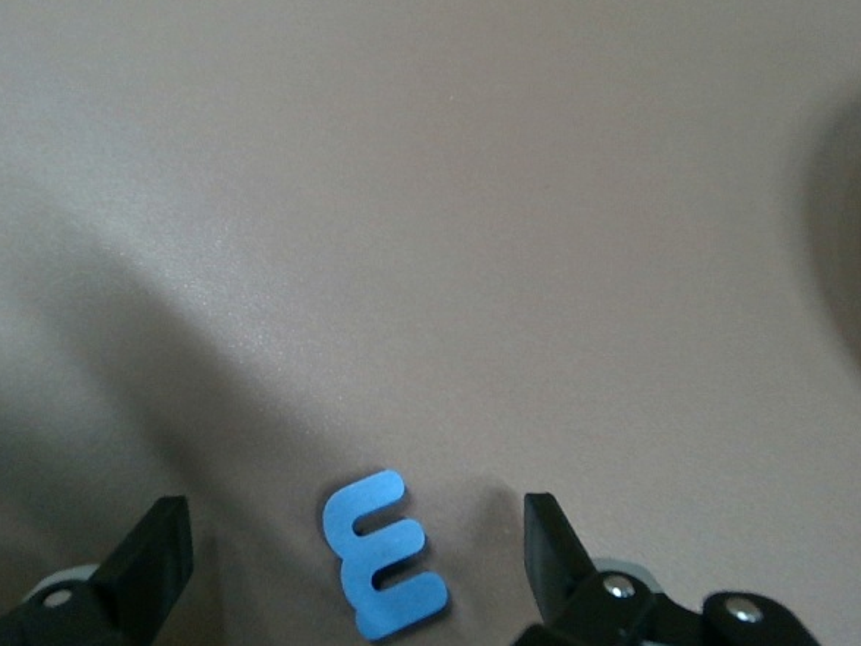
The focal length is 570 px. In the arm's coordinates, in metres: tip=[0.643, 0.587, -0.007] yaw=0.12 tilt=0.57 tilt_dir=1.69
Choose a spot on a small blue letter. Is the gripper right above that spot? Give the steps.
Small blue letter: pixel (387, 610)
Where the gripper would land: (358, 503)
Gap right in the image ≈ 0.009 m
Gap up in the image ≈ -0.027 m
Image right, in the arm's axes = (cos(yaw), sin(yaw)) = (cos(0.12), sin(0.12)) = (0.993, 0.120)
Image up, in the arm's axes = (-sin(yaw), cos(yaw)) = (-0.120, 0.993)
Move = gap right × image right + gap up × image up = 0.009 × (0.993, 0.120) + (-0.027) × (-0.120, 0.993) = (0.012, -0.026) m
New position = tip + move = (0.643, 0.587) + (0.012, -0.026) = (0.655, 0.561) m
Length of the move = √(0.012² + (-0.026)²) = 0.029 m
Lined up (within 0.02 m)? 0.029 ≥ 0.02, so no
